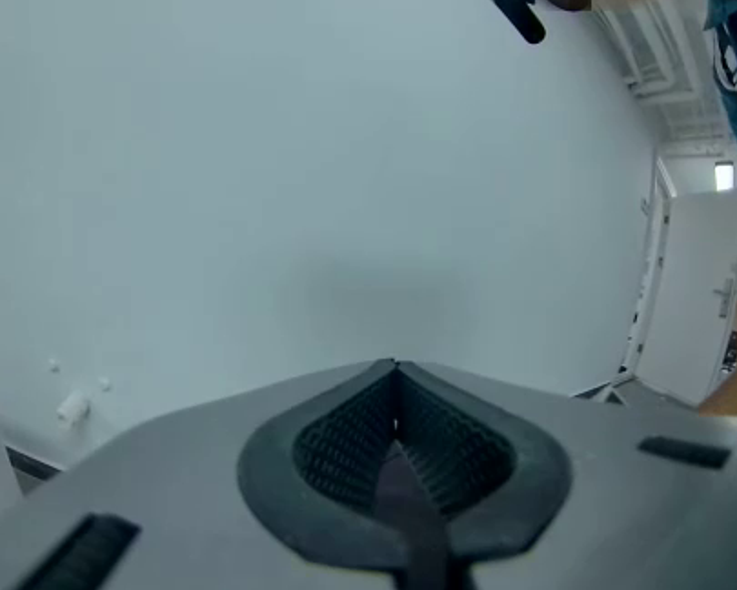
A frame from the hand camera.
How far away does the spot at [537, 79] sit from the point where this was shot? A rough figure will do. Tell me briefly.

Its depth is about 0.73m.

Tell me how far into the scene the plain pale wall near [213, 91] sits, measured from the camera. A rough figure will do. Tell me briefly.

It's 0.45m away.

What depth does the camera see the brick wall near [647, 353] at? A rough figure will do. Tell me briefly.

I don't see any brick wall in this image.

